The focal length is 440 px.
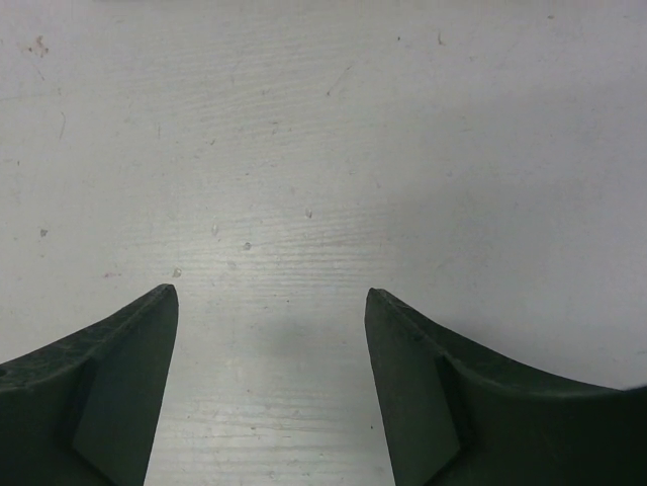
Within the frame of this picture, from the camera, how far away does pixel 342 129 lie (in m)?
0.240

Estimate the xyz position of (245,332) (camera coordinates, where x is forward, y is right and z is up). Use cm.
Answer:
(23.0, -4.2, -4.7)

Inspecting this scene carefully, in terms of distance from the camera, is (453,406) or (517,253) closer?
(453,406)

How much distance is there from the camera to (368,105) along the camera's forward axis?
0.787ft

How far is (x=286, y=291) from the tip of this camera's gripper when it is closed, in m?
0.082

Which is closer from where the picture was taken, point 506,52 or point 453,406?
point 453,406

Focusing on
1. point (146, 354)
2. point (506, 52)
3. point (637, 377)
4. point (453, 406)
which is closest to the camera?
point (453, 406)

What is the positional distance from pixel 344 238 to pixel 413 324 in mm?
123

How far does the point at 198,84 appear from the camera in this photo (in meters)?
0.254

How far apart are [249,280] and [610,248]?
17.4cm

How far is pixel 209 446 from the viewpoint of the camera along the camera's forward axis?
8.78 inches

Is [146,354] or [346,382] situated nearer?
[146,354]

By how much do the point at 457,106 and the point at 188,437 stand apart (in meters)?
0.223

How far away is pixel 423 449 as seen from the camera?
0.311ft

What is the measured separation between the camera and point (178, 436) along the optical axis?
8.87 inches

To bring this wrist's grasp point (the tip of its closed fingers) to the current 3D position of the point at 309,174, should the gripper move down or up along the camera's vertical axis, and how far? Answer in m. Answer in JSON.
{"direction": "up", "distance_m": 0.055}

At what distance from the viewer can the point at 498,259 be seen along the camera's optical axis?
0.221 meters

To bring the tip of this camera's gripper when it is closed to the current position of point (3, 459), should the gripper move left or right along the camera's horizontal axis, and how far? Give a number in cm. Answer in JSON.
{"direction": "left", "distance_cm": 2.3}

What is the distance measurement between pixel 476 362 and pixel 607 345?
0.523 ft

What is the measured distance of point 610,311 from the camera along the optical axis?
21.3cm

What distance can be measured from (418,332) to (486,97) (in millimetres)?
171

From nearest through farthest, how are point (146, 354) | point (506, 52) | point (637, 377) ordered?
point (146, 354) < point (637, 377) < point (506, 52)

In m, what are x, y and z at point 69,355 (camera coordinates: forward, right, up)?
(0.080, -0.049, -0.022)

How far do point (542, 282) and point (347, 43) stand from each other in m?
0.161

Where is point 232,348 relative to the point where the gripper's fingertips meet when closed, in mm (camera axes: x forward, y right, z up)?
(81, -30, -38)

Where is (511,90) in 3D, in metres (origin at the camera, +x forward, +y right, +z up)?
(0.232, 0.095, 0.077)

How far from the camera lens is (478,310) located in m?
0.219
